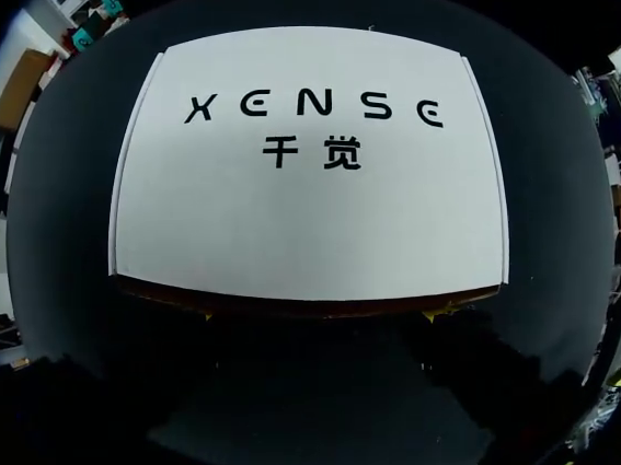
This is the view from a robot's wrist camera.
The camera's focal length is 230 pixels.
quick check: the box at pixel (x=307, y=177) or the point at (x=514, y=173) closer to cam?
the box at pixel (x=307, y=177)

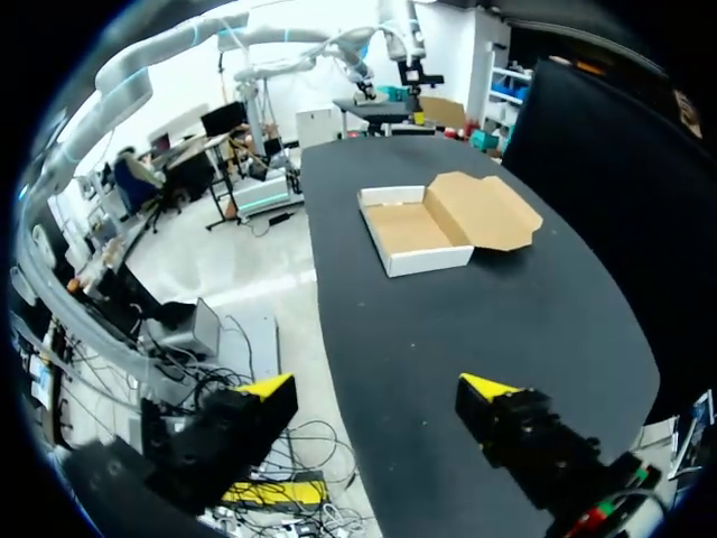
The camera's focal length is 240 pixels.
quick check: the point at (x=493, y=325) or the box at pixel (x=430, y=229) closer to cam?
the point at (x=493, y=325)

